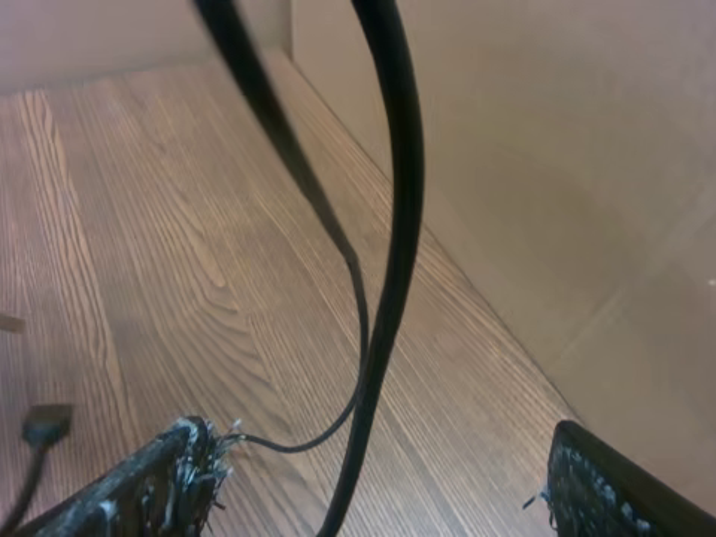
For this image, determine the depth of point x=443, y=297. Roughly is fine. Tell me briefly.

Point x=443, y=297 lies at roughly 56cm from the camera.

Estimate the extra distance from the camera to point x=29, y=158 compared with point x=239, y=503. Roughly is fine. Tell me briefly.

Measured from the camera, point x=29, y=158 sits behind point x=239, y=503 by 25cm.

What distance is point x=136, y=311 from the camera at? Roughly is fine. Tell me briefly.

In camera coordinates, point x=136, y=311 has a depth of 53cm.

Give me the depth of point x=445, y=52. Roughly is fine. Tell me briefly.

The range from the camera to point x=445, y=52 is 48cm.

